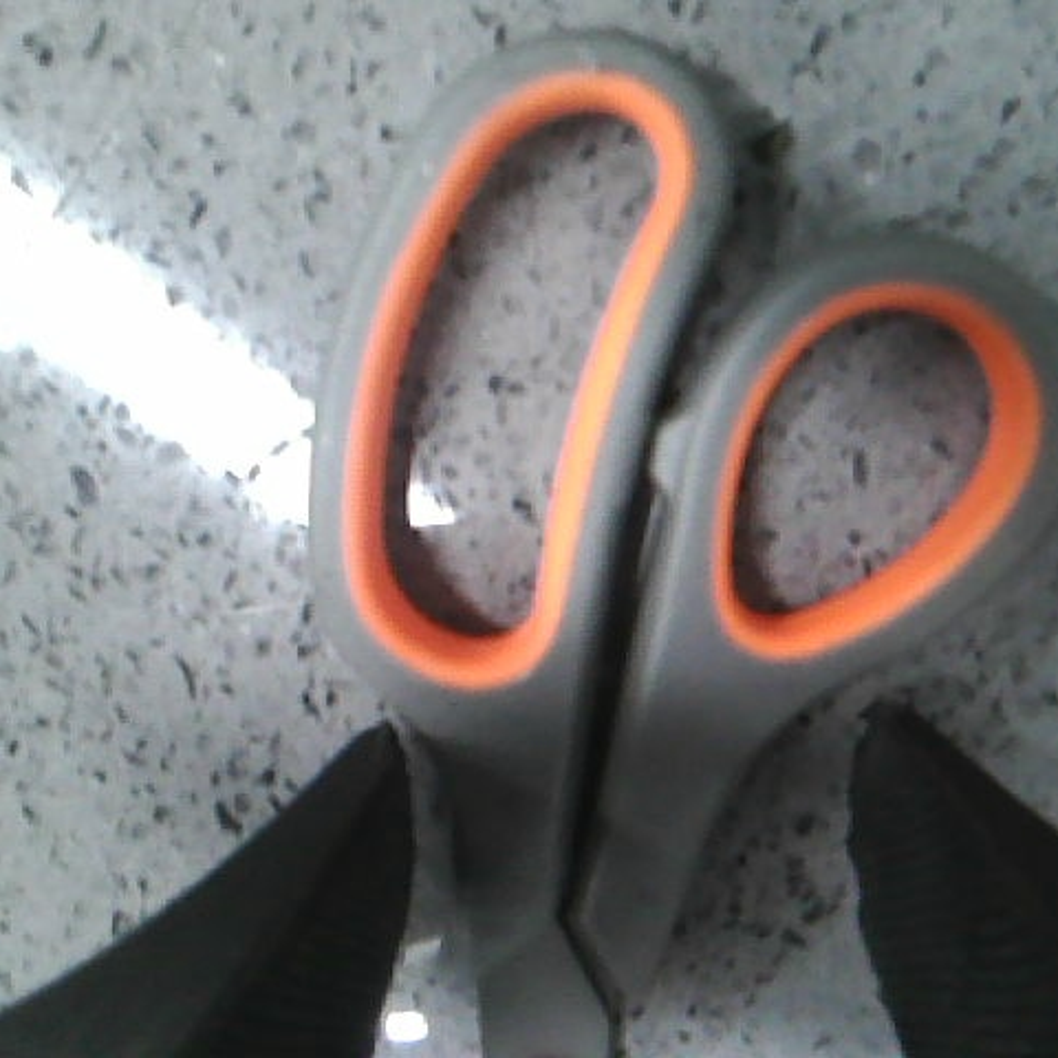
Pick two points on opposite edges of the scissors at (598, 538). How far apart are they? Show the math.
Real span ≈ 6.4 cm
Edges: (342, 326), (800, 705)
Span in pixels = √((800 − 342)² + (705 − 326)²) = 594 px
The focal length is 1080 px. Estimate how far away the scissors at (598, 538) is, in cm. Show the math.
Depth = focal length × real span ÷ span in pixels = 1080 × 6.4 ÷ 594 = 11.6 cm
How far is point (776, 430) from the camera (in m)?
0.123
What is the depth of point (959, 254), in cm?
11.1
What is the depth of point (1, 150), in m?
0.117
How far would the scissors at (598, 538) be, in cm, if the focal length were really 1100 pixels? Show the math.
Depth = focal length × real span ÷ span in pixels = 1100 × 6.4 ÷ 594 = 11.9 cm
